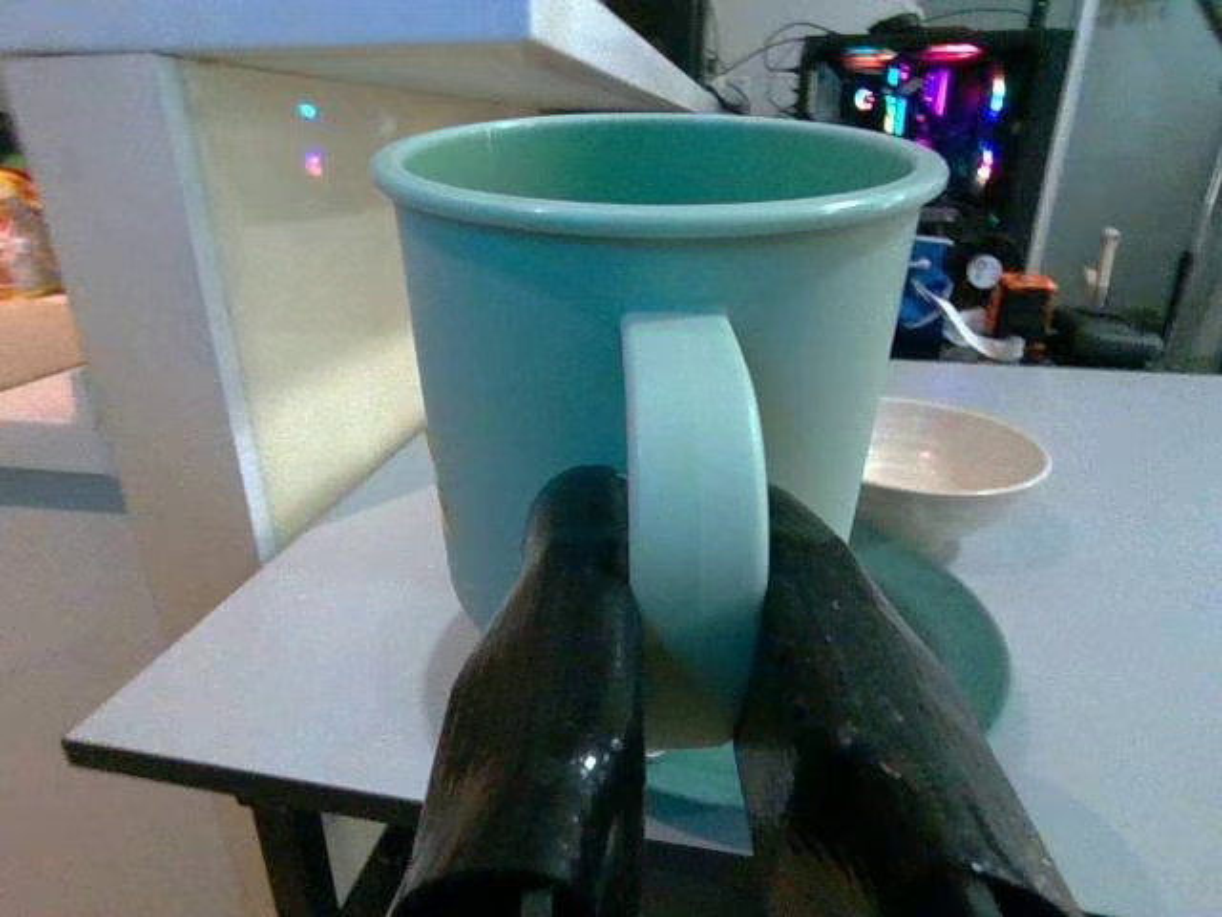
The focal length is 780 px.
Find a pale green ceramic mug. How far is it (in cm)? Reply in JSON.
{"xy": [655, 297], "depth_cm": 9.0}
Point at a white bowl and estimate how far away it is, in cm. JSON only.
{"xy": [948, 469], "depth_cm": 47.8}
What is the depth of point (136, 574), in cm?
49.8
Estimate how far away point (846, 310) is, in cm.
10.2
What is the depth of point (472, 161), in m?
0.14
